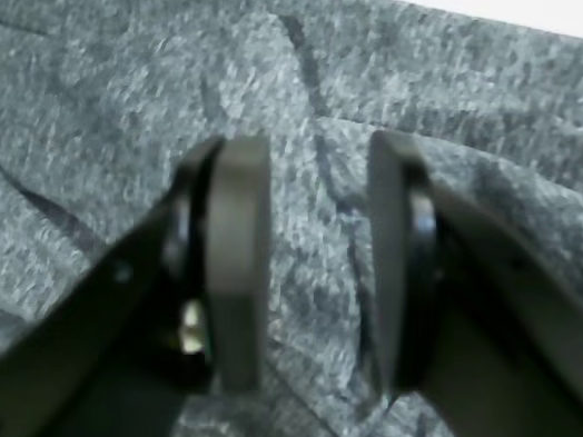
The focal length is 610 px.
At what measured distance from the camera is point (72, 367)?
0.215ft

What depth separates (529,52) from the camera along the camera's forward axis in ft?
0.599

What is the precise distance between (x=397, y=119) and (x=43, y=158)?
14.7 centimetres

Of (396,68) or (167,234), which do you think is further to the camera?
(396,68)

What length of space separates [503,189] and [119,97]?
14.7 centimetres

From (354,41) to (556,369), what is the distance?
16.0cm

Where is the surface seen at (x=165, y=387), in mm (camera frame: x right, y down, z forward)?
(-17, 23, 86)

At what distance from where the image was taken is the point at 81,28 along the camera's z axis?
0.248 metres

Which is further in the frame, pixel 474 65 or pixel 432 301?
pixel 474 65

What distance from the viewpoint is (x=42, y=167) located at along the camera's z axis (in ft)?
0.833

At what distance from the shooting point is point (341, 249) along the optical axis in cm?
20.1

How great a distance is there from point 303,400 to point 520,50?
130mm

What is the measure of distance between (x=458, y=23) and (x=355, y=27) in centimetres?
3.4

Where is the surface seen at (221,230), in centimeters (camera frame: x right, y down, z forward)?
(-1.0, 0.2, 8.7)

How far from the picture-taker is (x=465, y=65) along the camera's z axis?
0.621ft

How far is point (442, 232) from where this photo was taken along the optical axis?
3.46 inches

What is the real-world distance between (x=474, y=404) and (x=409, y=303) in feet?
0.052

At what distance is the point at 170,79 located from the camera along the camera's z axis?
0.740 feet

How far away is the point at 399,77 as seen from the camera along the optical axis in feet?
0.647

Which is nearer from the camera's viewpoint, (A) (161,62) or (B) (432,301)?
(B) (432,301)

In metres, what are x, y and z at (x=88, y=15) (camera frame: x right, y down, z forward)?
(-0.082, -0.083, 0.247)
